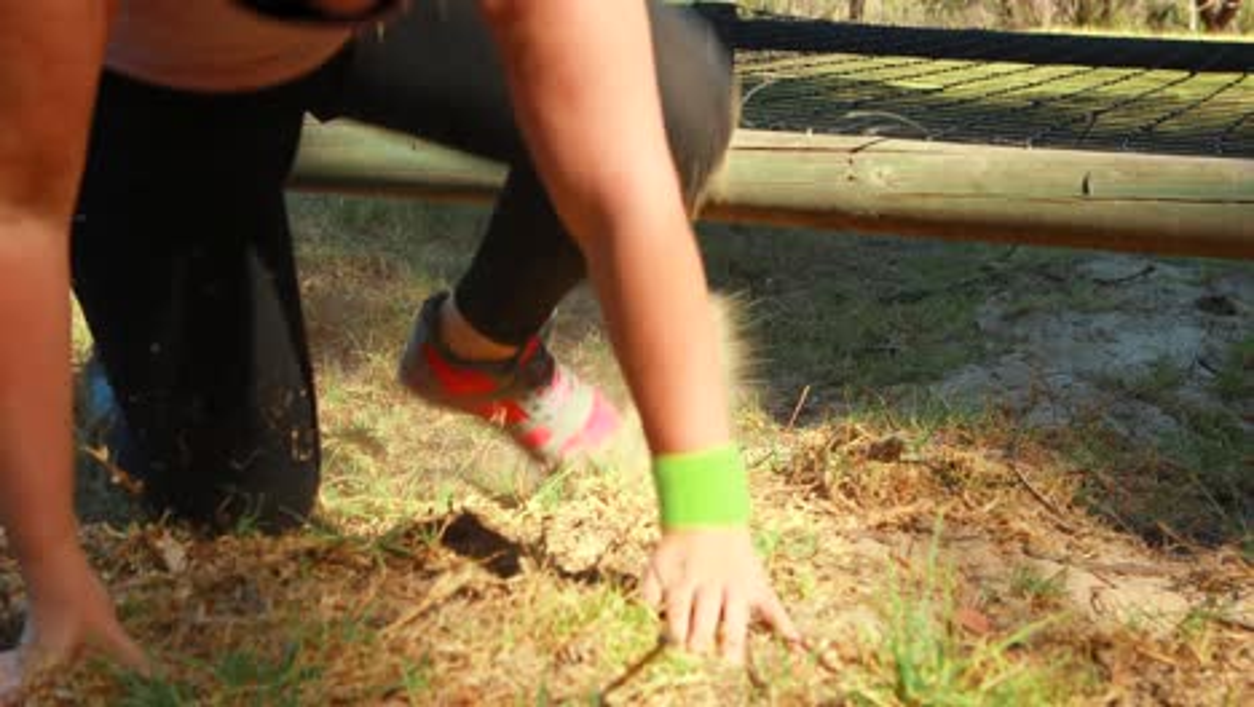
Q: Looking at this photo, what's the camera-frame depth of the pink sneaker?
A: 7.9 feet
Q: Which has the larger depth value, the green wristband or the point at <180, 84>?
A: The point at <180, 84>
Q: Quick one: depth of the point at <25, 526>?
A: 6.0 feet
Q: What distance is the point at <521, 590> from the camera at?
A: 6.6 feet
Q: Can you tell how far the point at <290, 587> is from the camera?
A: 6.7 feet
